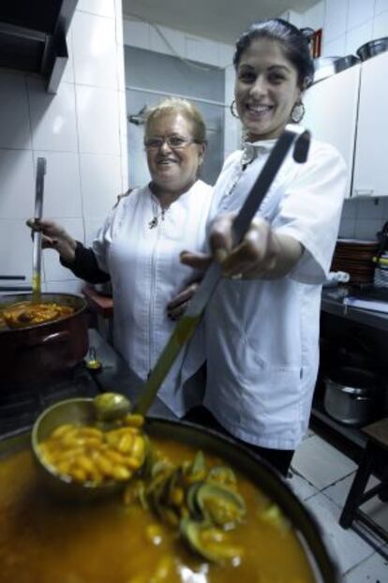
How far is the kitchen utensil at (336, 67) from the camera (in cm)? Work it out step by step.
Edges: (312, 82), (359, 60)
Real size ≈ 30.4 cm
Apparent size = √((359 - 312)² + (82 - 60)²) = 52 px
Focal length ≈ 360 px
Distance = focal length × real size / apparent size = 360 × 30.4 / 52 = 210.5 cm
